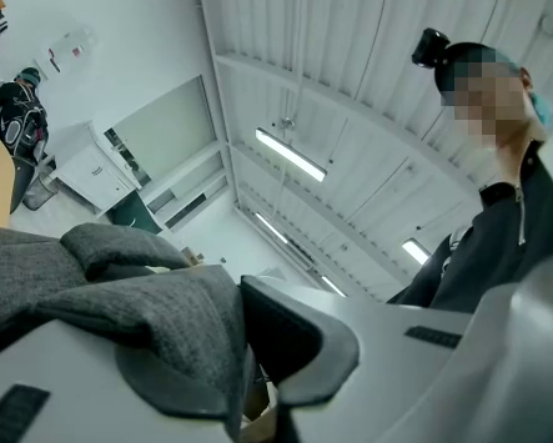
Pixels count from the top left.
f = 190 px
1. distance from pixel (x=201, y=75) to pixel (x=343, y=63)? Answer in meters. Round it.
about 1.9 m
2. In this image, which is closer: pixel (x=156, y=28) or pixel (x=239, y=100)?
pixel (x=156, y=28)
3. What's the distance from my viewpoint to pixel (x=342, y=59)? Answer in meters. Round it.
about 1.2 m
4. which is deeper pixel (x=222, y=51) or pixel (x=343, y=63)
pixel (x=222, y=51)
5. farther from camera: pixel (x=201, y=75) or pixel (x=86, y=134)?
pixel (x=201, y=75)
